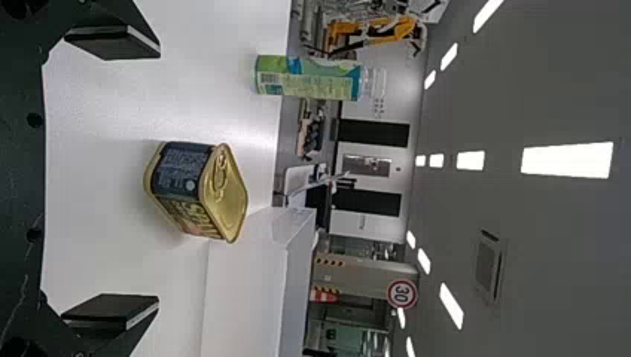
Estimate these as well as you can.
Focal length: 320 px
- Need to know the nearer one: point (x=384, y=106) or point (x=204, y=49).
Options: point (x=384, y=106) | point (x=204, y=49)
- point (x=204, y=49)
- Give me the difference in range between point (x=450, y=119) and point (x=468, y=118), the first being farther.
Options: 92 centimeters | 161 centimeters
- 92 centimeters
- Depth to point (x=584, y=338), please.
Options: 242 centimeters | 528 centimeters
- 242 centimeters
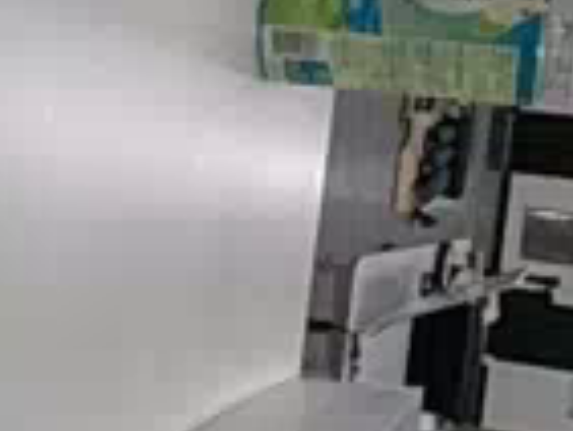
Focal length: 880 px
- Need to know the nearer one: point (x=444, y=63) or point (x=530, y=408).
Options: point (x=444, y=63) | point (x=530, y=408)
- point (x=444, y=63)
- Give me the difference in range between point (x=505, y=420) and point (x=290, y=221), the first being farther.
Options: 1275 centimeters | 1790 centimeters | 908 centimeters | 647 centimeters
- 908 centimeters
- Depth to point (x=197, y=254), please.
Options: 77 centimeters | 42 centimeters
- 42 centimeters
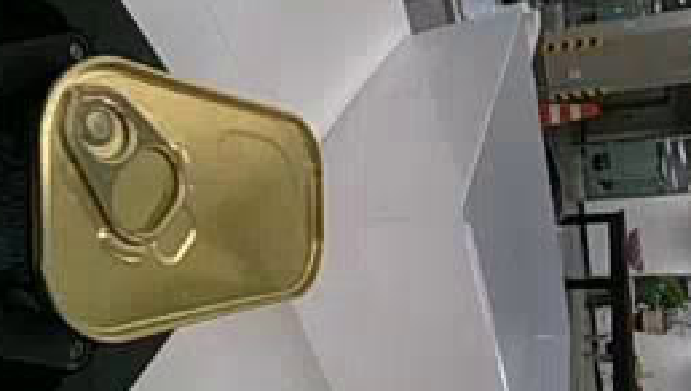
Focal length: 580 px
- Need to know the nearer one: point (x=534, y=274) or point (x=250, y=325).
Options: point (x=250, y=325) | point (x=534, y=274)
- point (x=250, y=325)
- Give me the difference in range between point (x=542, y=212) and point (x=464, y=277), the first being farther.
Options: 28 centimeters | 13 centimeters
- 28 centimeters
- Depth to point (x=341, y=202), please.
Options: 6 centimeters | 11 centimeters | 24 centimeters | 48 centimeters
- 24 centimeters
